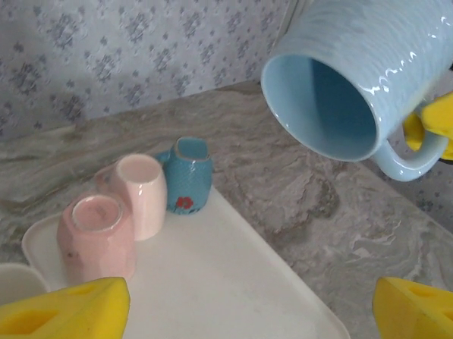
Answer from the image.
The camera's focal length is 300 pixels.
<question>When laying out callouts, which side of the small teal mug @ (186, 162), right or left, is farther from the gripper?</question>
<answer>left</answer>
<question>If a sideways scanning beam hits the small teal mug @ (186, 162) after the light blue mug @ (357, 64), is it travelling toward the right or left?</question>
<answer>left</answer>
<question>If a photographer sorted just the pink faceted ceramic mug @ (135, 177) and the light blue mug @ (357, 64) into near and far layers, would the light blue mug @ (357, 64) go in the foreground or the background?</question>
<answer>the foreground</answer>
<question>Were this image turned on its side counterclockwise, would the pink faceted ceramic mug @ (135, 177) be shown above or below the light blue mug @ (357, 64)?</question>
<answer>below</answer>
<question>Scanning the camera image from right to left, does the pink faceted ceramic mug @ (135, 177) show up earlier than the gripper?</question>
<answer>no</answer>
